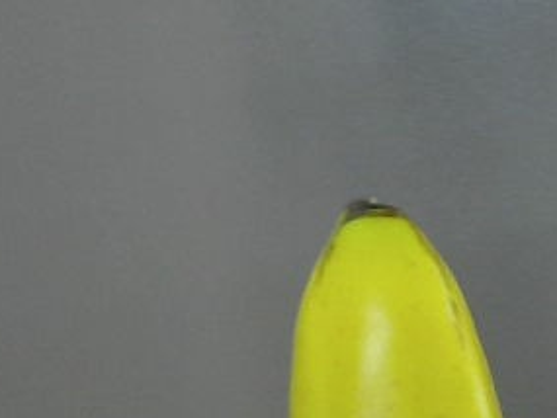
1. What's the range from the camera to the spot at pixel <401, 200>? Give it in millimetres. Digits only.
376
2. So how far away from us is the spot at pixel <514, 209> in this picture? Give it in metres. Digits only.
0.361
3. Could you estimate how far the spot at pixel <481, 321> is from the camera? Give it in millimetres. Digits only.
360
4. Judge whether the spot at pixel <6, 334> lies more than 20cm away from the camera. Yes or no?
yes
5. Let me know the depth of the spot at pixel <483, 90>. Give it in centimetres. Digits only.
37.1
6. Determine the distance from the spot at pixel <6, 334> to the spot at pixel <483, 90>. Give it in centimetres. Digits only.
24.0
